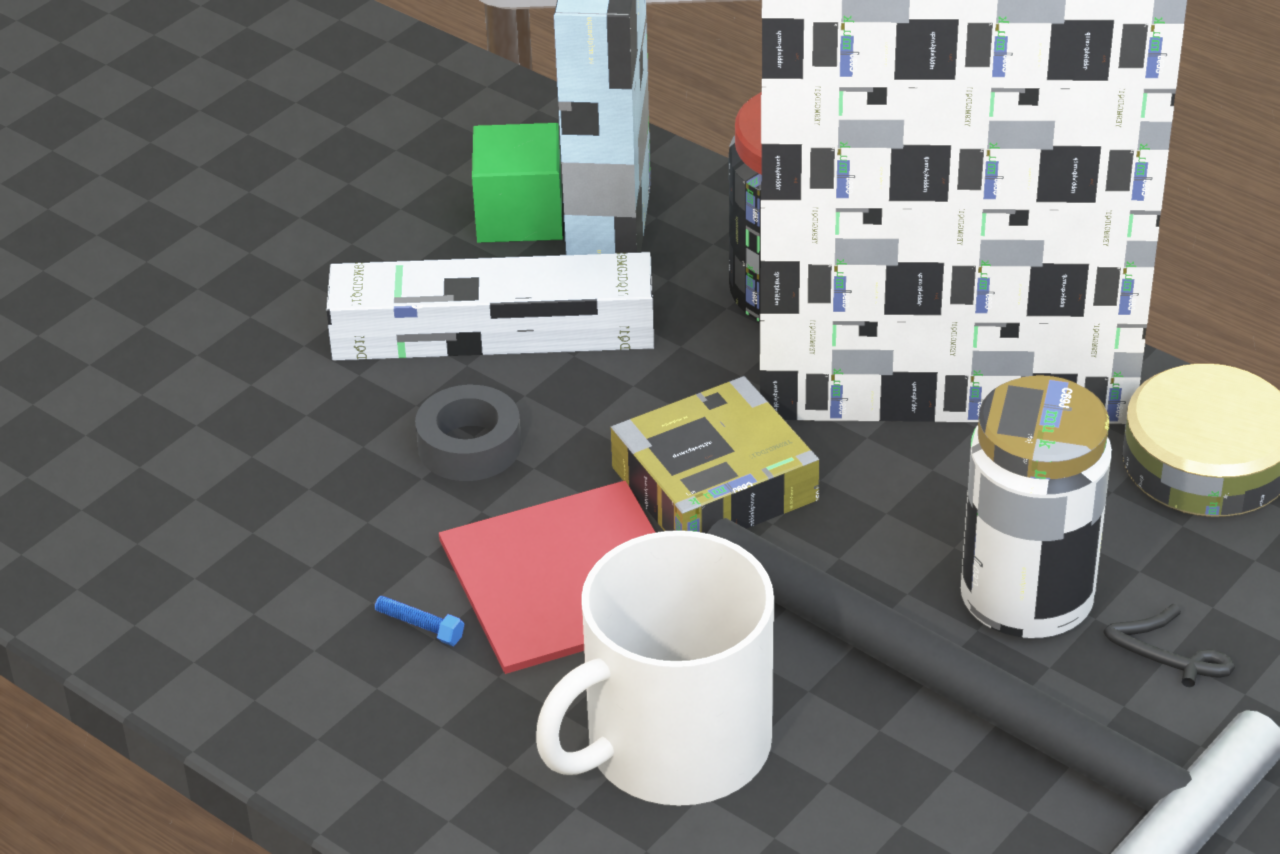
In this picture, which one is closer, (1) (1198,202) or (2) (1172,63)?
(2) (1172,63)

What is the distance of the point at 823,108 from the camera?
1.342 meters

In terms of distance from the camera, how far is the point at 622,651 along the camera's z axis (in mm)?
1226

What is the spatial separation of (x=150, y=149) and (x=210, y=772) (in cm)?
49.8

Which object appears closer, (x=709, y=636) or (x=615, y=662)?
(x=615, y=662)

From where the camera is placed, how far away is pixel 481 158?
1572mm

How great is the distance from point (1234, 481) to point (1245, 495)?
1.3 cm

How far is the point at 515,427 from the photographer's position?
1.446 metres

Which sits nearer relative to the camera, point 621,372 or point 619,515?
point 619,515

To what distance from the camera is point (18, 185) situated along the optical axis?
164.5 centimetres

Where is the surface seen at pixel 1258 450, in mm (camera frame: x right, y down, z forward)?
(305, 12, 1396)

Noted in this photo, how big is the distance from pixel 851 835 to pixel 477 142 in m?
0.504

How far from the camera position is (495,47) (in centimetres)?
256.1

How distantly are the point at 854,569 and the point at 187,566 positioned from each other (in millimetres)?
330

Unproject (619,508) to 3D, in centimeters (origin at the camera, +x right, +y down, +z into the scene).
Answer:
(-1.0, 4.1, 141.9)

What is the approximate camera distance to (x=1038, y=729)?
1281 millimetres

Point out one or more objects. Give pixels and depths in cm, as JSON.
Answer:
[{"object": "box", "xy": [490, 306], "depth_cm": 149.7}]

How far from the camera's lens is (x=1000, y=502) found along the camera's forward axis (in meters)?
1.295
